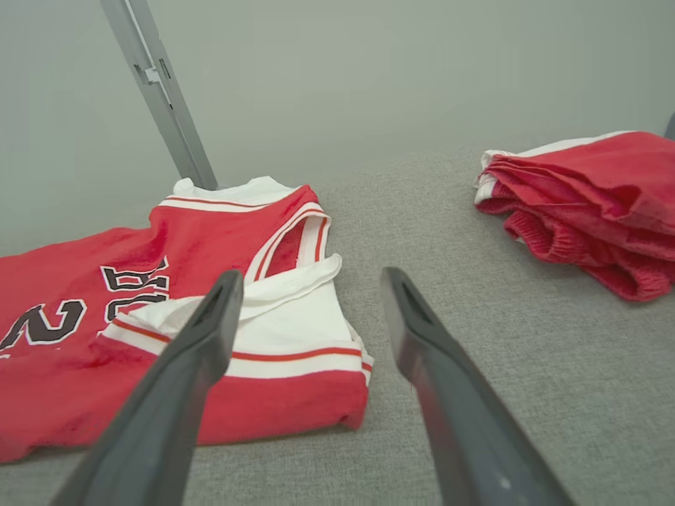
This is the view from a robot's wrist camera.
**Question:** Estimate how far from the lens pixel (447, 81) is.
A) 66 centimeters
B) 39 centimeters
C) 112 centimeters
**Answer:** A) 66 centimeters

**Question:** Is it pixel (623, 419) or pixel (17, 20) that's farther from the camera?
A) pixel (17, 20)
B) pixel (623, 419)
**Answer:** A) pixel (17, 20)

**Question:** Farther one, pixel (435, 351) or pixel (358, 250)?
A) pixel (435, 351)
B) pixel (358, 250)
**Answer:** B) pixel (358, 250)

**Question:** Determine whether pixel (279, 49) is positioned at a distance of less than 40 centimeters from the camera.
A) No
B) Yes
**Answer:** A) No

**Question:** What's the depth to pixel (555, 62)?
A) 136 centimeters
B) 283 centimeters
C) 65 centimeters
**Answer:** C) 65 centimeters

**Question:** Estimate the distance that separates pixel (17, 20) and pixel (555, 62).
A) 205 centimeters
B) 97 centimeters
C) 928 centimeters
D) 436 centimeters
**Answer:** B) 97 centimeters

